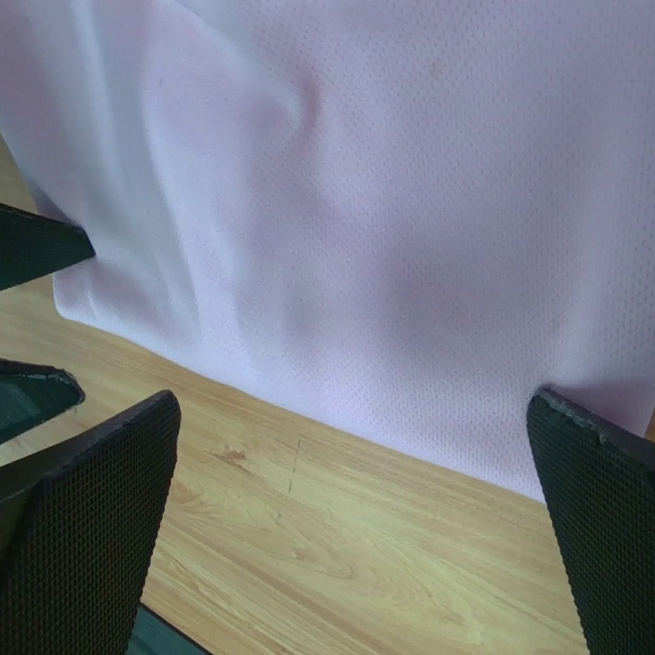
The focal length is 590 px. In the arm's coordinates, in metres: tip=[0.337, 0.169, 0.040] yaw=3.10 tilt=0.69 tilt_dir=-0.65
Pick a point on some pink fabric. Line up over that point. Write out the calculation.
Pink fabric: pixel (382, 185)
Going straight down, the gripper lands at: (406, 351)
Gap right in the picture ≈ -0.007 m
Gap up in the picture ≈ 0.048 m
Picture right, in the arm's axes = (cos(yaw), sin(yaw)) = (cos(3.10), sin(3.10)) = (-0.999, 0.042)
Picture up, in the arm's axes = (-sin(yaw), cos(yaw)) = (-0.042, -0.999)
Move = gap right × picture right + gap up × picture up = -0.007 × (-0.999, 0.042) + 0.048 × (-0.042, -0.999) = (0.005, -0.048) m
New position = tip + move = (0.337, 0.169) + (0.005, -0.048) = (0.342, 0.121) m
Length of the move = √(0.005² + (-0.048)²) = 0.048 m
Lined up before moving (within 0.02 m)? 0.048 ≥ 0.02, so no
